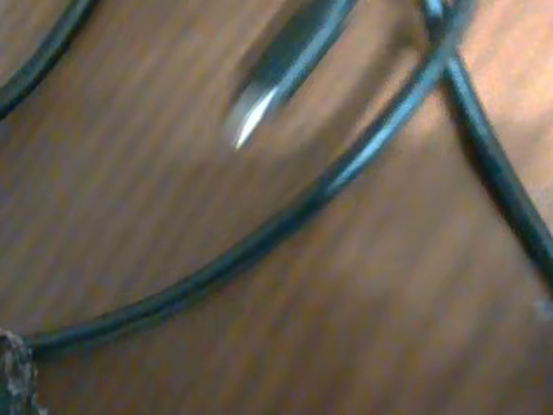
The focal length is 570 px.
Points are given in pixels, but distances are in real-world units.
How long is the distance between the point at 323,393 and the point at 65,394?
50 mm

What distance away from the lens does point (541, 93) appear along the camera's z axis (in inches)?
4.43

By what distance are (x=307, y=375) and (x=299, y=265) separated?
21 mm

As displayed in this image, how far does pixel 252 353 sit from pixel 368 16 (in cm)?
7.4

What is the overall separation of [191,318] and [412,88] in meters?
0.063

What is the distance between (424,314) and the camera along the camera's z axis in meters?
0.109

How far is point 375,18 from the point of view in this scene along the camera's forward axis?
0.119 m

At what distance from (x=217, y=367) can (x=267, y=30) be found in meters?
0.070

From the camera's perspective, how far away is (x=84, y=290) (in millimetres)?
115

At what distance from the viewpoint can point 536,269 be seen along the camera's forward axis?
0.109 m

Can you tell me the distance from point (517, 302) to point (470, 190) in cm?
2.3

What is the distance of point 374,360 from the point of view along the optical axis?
109 millimetres

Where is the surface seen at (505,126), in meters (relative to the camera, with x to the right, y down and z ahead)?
(0.046, -0.016, 0.112)

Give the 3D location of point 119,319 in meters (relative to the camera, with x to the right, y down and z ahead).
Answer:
(-0.030, 0.022, 0.111)

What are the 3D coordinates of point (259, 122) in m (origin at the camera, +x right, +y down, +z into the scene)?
(-0.004, -0.018, 0.117)

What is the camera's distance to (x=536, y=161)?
0.111 metres

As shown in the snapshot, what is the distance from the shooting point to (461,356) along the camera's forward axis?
0.353ft

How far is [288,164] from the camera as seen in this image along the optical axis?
116 millimetres
